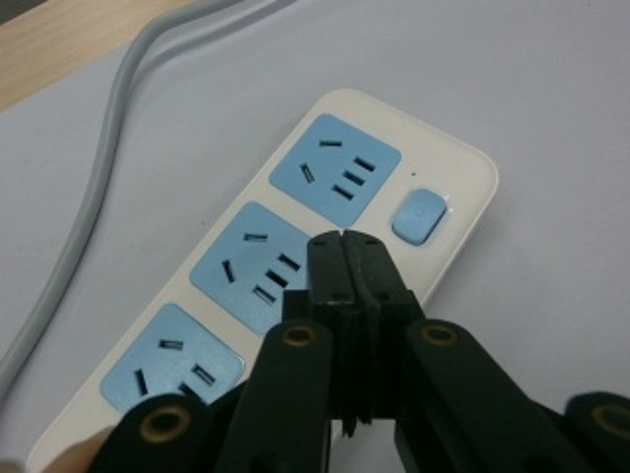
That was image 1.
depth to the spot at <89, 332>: 0.166 m.
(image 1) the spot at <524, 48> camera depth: 0.196 m.
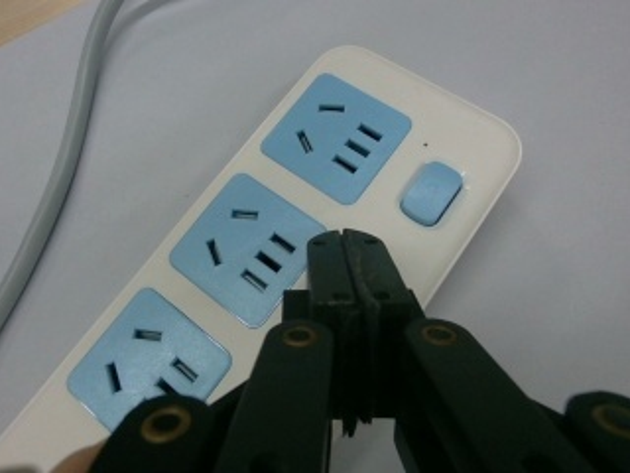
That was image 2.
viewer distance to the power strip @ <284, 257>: 0.117 m.
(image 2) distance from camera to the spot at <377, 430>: 0.122 m.
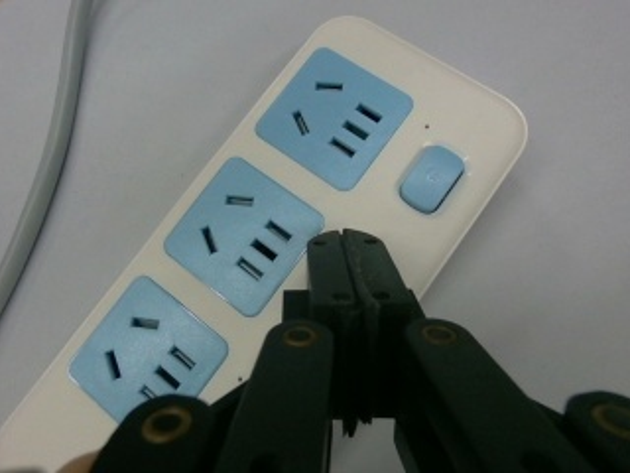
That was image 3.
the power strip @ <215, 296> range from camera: 0.114 m.
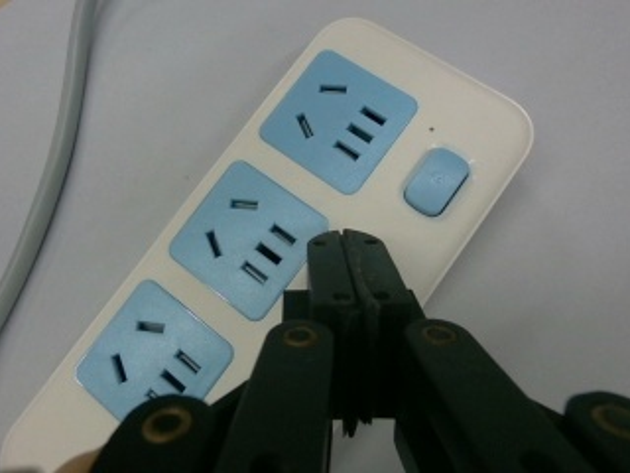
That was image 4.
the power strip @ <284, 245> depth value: 0.116 m.
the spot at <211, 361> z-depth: 0.111 m.
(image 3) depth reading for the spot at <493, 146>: 0.116 m.
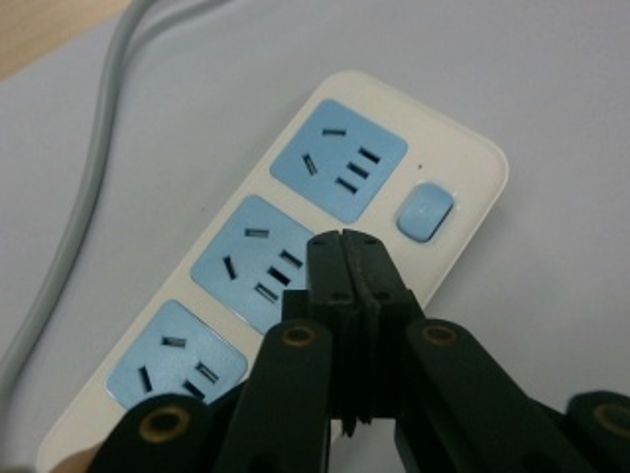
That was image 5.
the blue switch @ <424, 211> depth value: 0.131 m.
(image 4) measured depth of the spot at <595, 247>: 0.138 m.
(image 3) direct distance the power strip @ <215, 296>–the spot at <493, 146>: 0.085 m.
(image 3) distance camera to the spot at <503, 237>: 0.141 m.
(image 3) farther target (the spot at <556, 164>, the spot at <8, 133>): The spot at <8, 133>.
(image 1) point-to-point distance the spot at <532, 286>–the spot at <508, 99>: 0.084 m.
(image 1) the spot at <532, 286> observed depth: 0.155 m.
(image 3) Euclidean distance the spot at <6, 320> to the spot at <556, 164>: 0.200 m.
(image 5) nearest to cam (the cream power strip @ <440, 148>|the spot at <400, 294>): The spot at <400, 294>.
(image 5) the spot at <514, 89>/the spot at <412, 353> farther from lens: The spot at <514, 89>.
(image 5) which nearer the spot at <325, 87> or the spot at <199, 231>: The spot at <325, 87>.
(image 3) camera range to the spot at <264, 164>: 0.121 m.
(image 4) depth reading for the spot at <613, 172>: 0.142 m.
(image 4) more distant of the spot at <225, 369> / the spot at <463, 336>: The spot at <225, 369>.
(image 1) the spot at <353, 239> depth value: 0.109 m.
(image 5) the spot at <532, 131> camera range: 0.169 m.
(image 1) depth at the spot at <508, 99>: 0.186 m.
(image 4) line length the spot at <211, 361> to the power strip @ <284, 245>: 0.036 m.
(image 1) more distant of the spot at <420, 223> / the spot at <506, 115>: The spot at <506, 115>.
